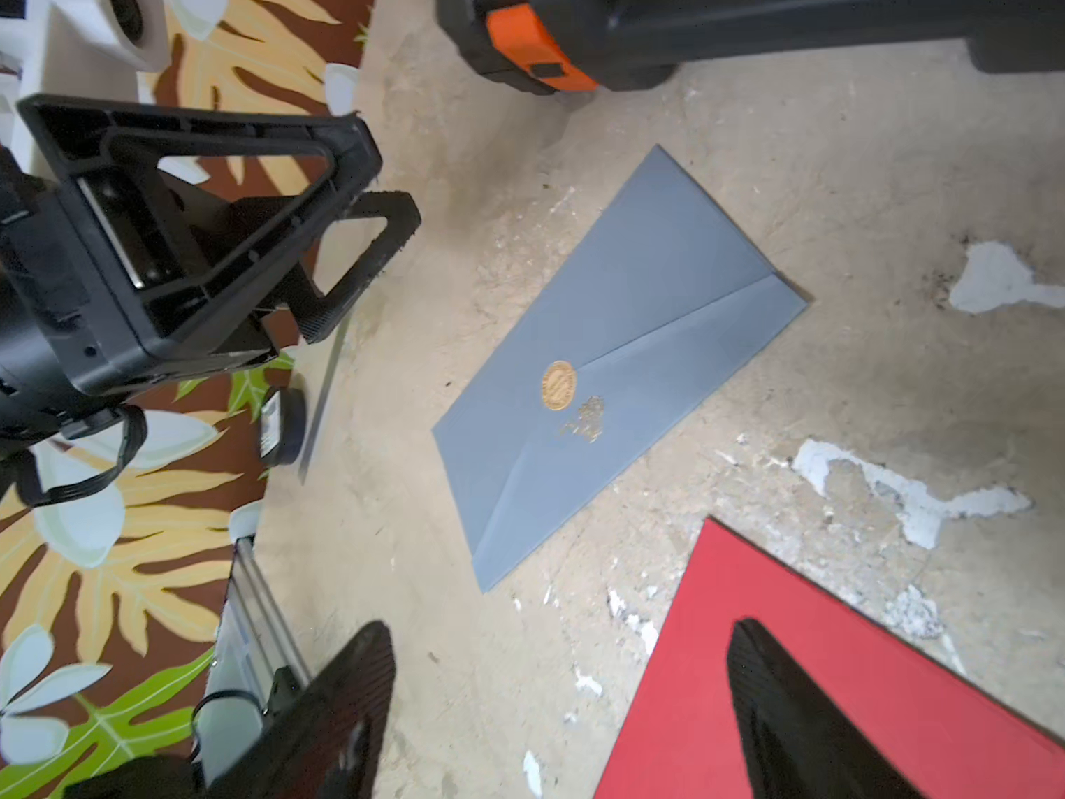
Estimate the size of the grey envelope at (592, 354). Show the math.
Actual size ≈ 21.6 cm
Edge pixels: (450, 484), (733, 225)
Size in the image = √((733 − 450)² + (484 − 225)²) = 384 px
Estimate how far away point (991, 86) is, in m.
0.148
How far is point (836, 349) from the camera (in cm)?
16.8
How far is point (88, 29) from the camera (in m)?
0.155
